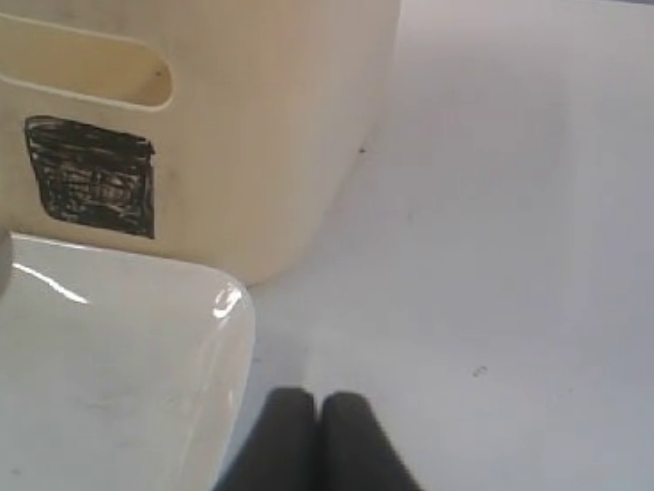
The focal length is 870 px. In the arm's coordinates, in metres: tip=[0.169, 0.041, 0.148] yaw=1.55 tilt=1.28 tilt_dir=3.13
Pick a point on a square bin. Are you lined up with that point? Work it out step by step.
Square bin: pixel (179, 4)
Where the gripper would land, going straight down: below the picture
Offset right in the picture ≈ -0.044 m
Offset up in the picture ≈ 0.196 m
Picture right, in the arm's axes = (cos(yaw), sin(yaw)) = (cos(1.55), sin(1.55)) = (0.021, 1.000)
Picture up, in the arm's axes = (-sin(yaw), cos(yaw)) = (-1.000, 0.021)
Move = offset right × picture right + offset up × picture up = -0.044 × (0.021, 1.000) + 0.196 × (-1.000, 0.021) = (-0.197, -0.040) m
New position = tip + move = (0.169, 0.041) + (-0.197, -0.040) = (-0.028, 0.001) m
Length of the move = √((-0.197)² + (-0.040)²) = 0.201 m
Lined up (within 0.02 m)? 0.201 ≥ 0.02, so no
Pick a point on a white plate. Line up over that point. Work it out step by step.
White plate: pixel (55, 412)
Where the gripper would land, going straight down: below the picture
Offset right in the picture ≈ -0.094 m
Offset up in the picture ≈ 0.138 m
Picture right, in the arm's axes = (cos(yaw), sin(yaw)) = (cos(1.55), sin(1.55)) = (0.021, 1.000)
Picture up, in the arm's axes = (-sin(yaw), cos(yaw)) = (-1.000, 0.021)
Move = offset right × picture right + offset up × picture up = -0.094 × (0.021, 1.000) + 0.138 × (-1.000, 0.021) = (-0.140, -0.091) m
New position = tip + move = (0.169, 0.041) + (-0.140, -0.091) = (0.029, -0.050) m
Length of the move = √((-0.140)² + (-0.091)²) = 0.167 m
Already lined up (within 0.02 m)? 0.167 ≥ 0.02, so no
